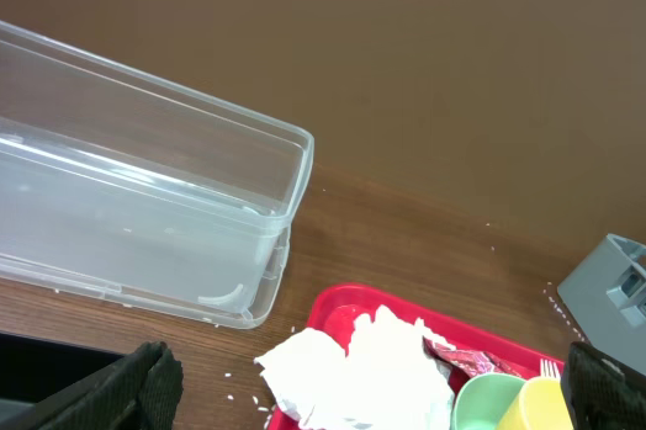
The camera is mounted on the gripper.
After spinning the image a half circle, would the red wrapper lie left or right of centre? Left
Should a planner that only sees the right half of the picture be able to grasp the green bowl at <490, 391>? Yes
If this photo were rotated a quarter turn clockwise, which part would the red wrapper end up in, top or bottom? Bottom
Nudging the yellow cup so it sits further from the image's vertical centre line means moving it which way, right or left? Right
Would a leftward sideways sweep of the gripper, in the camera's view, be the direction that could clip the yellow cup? No
